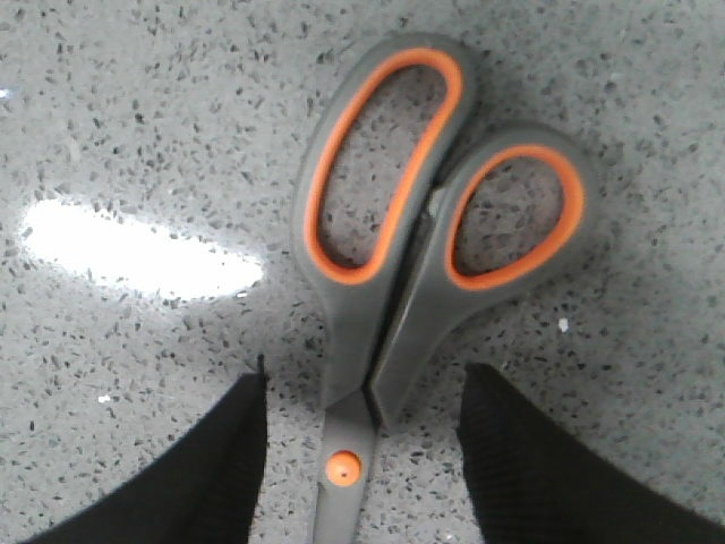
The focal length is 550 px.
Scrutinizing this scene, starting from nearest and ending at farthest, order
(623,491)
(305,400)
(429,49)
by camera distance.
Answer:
(623,491)
(429,49)
(305,400)

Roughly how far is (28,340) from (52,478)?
4.1cm

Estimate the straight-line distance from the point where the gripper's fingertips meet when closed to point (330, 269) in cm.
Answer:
4.4

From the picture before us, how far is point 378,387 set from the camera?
15.4cm

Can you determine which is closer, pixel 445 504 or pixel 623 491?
pixel 623 491

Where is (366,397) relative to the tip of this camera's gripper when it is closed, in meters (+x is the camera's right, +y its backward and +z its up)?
(-0.001, -0.040, -0.007)

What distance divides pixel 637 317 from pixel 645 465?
46mm

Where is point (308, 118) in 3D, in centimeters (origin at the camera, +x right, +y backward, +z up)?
(-1.6, -15.2, 3.9)

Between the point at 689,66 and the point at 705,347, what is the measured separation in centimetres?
8.2

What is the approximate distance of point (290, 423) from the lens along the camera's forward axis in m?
0.163

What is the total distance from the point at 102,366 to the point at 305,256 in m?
0.067

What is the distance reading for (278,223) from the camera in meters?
0.155

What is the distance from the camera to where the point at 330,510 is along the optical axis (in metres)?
0.164

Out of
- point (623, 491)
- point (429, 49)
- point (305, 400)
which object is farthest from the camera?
point (305, 400)

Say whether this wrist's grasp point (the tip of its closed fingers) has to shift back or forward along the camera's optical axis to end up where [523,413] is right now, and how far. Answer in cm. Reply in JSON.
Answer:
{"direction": "back", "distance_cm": 2.5}

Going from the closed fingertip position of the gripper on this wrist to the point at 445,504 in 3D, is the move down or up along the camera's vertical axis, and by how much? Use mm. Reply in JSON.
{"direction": "down", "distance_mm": 42}

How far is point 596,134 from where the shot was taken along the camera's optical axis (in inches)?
6.19

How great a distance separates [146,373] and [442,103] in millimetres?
112

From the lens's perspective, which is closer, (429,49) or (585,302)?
(429,49)

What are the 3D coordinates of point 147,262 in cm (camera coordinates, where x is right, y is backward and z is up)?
(-6.1, -15.5, -0.1)

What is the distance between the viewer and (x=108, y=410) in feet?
0.525

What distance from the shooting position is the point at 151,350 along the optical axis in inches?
6.24

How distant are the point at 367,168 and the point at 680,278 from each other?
3.82 inches

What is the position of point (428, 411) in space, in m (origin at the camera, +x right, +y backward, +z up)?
(0.018, -0.165, -0.045)

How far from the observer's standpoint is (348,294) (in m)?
0.149

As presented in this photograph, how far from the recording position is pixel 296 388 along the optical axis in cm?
16.2

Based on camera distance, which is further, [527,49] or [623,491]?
[527,49]
